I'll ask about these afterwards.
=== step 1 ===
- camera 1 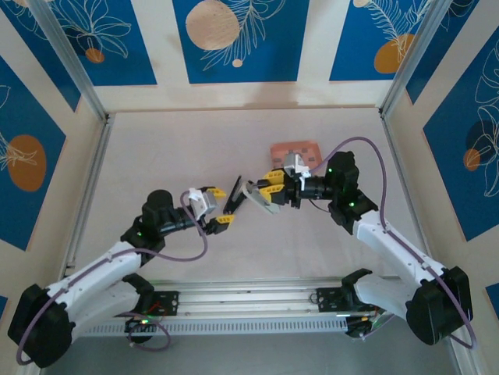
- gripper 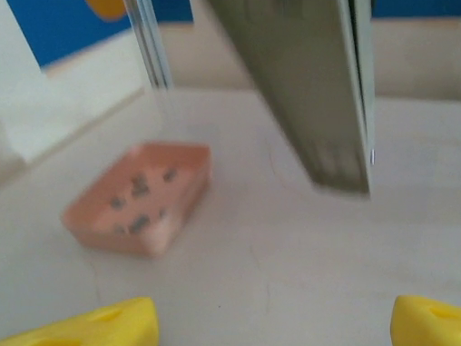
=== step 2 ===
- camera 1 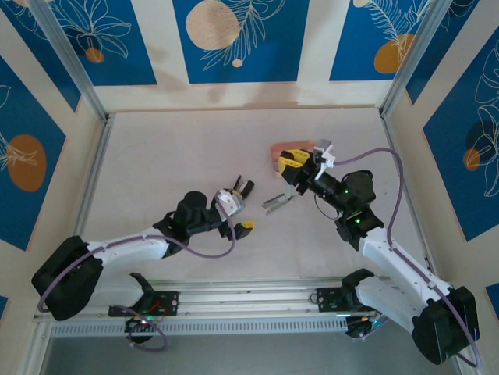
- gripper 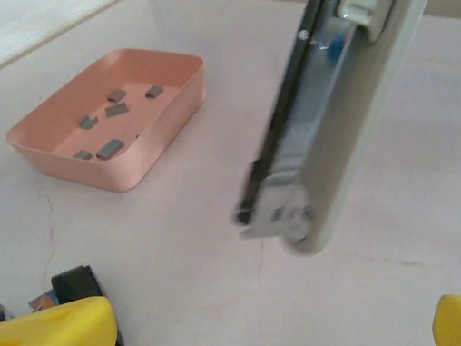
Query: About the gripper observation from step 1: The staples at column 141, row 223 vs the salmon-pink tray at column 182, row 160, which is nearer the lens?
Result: the staples
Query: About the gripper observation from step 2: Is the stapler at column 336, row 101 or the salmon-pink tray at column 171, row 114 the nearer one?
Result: the stapler
